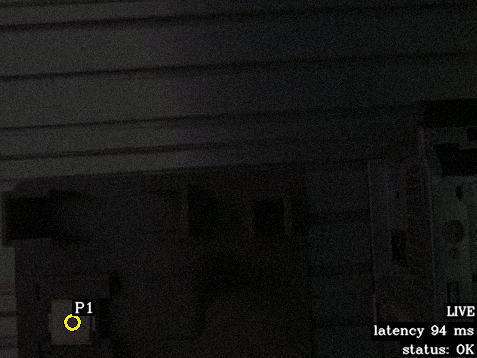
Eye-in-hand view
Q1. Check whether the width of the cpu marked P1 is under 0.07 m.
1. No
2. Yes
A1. 2

